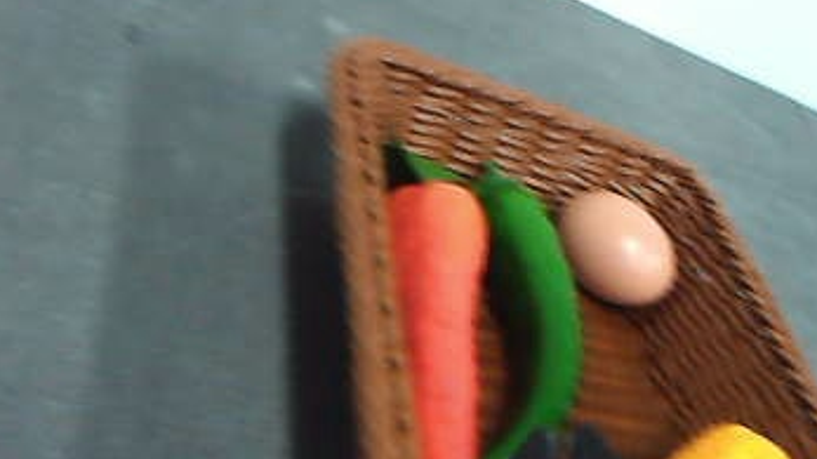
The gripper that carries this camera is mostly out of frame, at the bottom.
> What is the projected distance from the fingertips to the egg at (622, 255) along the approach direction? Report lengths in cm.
roughly 32.1 centimeters
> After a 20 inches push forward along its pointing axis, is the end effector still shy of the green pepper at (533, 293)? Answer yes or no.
no
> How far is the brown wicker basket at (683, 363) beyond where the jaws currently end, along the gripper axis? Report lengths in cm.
roughly 29.6 centimeters
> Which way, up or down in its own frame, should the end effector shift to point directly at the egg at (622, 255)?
down
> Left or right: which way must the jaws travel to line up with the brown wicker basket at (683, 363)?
right
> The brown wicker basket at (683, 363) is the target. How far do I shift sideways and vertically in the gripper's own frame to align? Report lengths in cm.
right by 5.0 centimeters, down by 15.4 centimeters
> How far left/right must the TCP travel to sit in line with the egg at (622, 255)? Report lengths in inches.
right by 1.0 inches
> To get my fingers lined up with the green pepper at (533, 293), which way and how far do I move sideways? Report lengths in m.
left by 0.013 meters
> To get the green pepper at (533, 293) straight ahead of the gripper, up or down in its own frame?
down
